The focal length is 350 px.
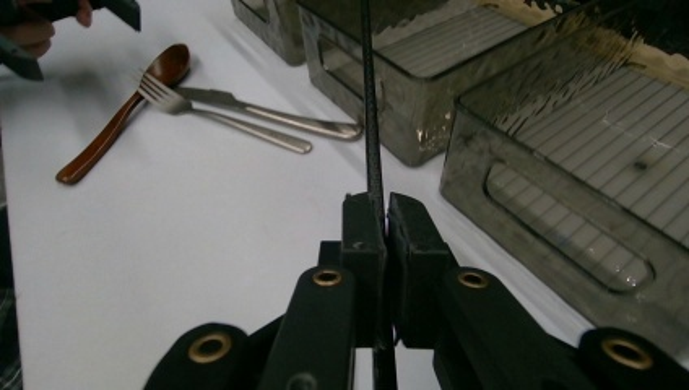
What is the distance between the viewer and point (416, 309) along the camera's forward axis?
0.074m

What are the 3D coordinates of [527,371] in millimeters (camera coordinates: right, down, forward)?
(25, 24, 48)

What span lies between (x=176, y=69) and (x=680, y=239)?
42.3 centimetres

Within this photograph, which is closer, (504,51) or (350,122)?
(504,51)

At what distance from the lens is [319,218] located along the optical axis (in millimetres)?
241

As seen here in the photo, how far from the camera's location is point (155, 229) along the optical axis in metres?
0.246

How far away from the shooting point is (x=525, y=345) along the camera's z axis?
0.052m

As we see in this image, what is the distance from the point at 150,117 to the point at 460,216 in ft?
0.938

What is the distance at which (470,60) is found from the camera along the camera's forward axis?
0.213 metres

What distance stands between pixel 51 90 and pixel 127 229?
232mm

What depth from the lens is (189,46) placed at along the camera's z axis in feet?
1.317

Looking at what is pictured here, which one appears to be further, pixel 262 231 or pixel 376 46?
pixel 376 46

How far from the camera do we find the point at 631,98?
294 millimetres

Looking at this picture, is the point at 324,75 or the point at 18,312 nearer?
the point at 18,312

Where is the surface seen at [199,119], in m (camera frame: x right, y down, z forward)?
(-0.132, -0.068, 0.319)

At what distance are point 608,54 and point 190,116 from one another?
0.369m

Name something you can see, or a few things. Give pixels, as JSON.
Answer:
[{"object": "black chopstick", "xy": [371, 122]}]

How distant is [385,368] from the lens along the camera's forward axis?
0.249 ft
